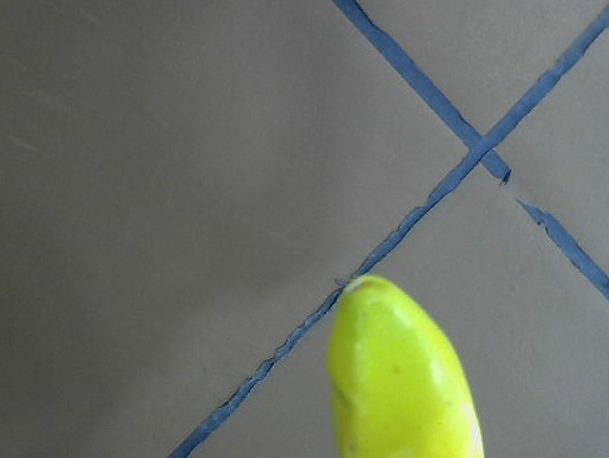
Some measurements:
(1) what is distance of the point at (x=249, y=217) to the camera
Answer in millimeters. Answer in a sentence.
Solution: Seen from the camera, the point at (x=249, y=217) lies at a depth of 324 mm.
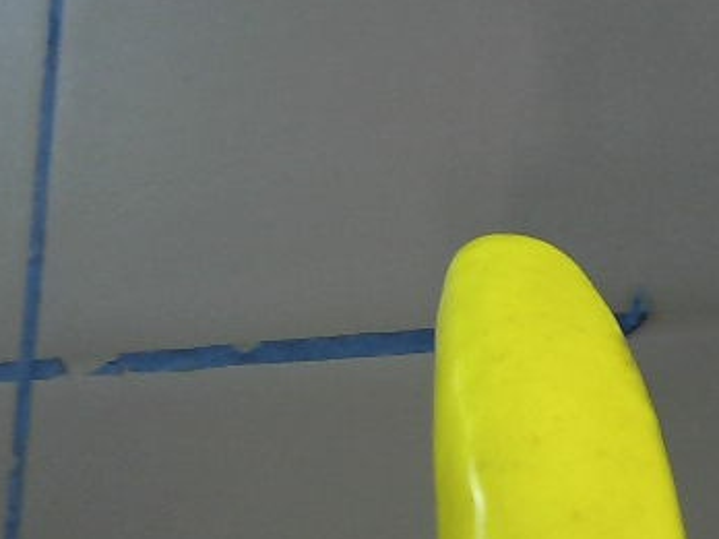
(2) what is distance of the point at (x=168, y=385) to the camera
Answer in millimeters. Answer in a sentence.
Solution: Seen from the camera, the point at (x=168, y=385) lies at a depth of 448 mm.
